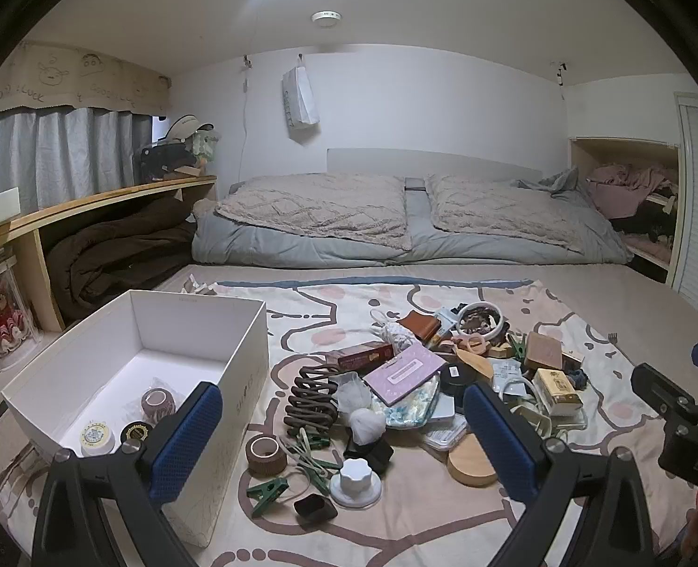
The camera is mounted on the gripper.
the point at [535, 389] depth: 322 mm
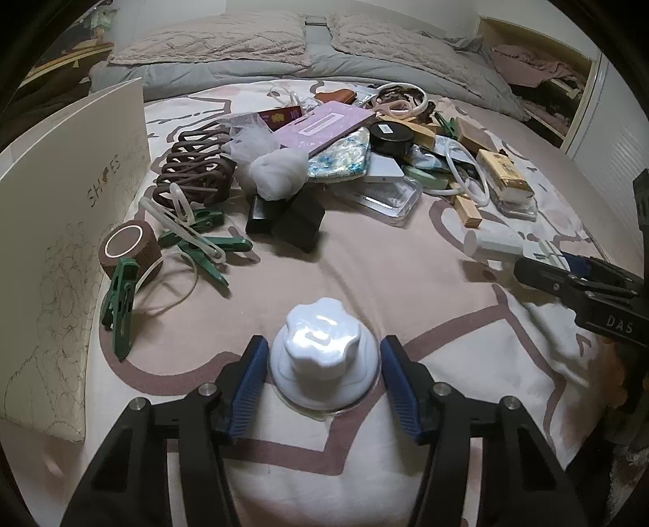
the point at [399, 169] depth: 199 mm
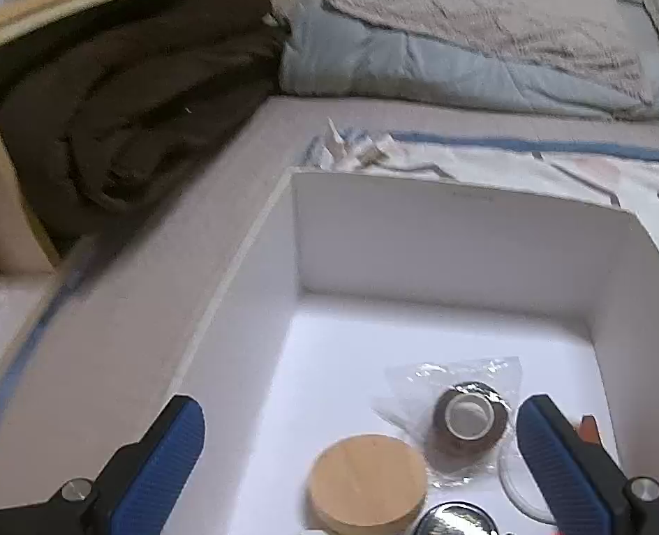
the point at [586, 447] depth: 79 mm
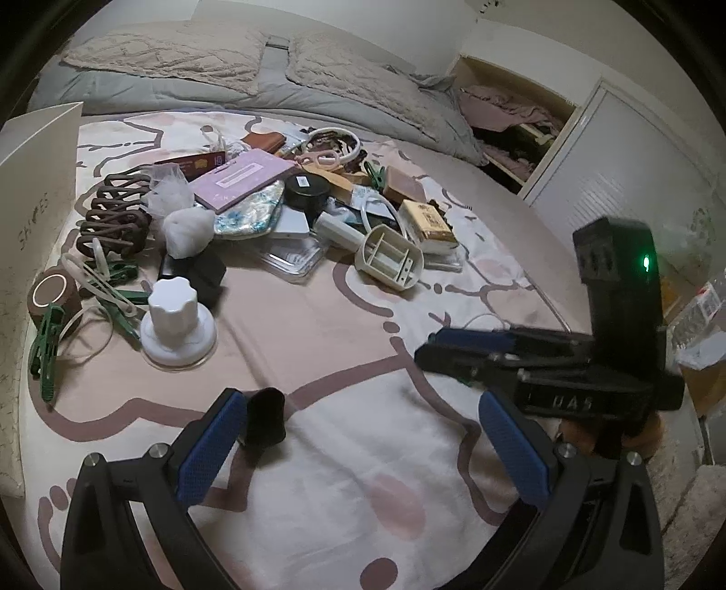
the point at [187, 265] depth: 152 mm
